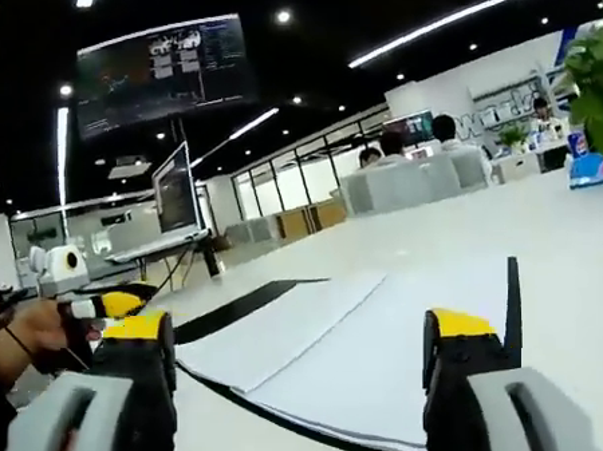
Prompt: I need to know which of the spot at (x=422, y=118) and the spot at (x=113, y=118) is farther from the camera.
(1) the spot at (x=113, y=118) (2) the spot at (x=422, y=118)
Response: (2) the spot at (x=422, y=118)

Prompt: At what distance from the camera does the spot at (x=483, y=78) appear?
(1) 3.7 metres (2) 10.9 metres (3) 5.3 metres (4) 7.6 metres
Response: (1) 3.7 metres

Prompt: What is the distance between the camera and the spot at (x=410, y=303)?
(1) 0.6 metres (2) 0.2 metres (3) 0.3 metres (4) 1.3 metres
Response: (3) 0.3 metres

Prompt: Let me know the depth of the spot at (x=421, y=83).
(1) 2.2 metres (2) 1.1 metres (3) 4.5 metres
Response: (3) 4.5 metres

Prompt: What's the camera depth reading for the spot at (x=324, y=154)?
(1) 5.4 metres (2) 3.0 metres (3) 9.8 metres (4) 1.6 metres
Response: (1) 5.4 metres

